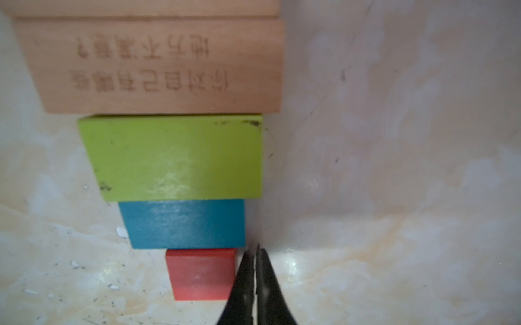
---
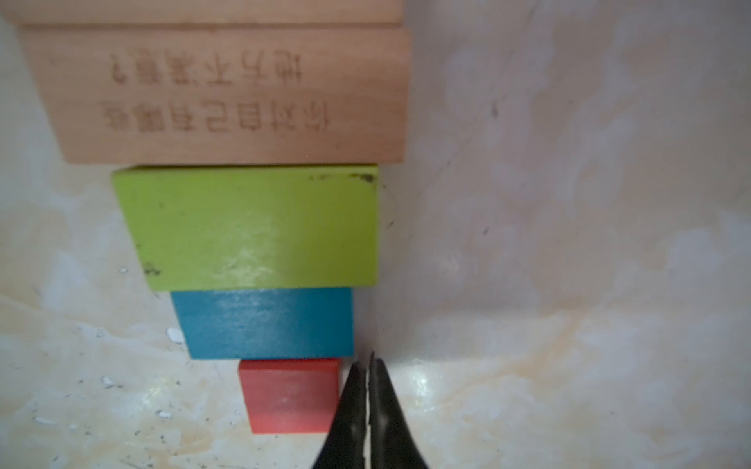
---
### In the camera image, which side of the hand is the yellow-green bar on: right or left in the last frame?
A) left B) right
A

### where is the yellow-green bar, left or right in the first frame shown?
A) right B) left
B

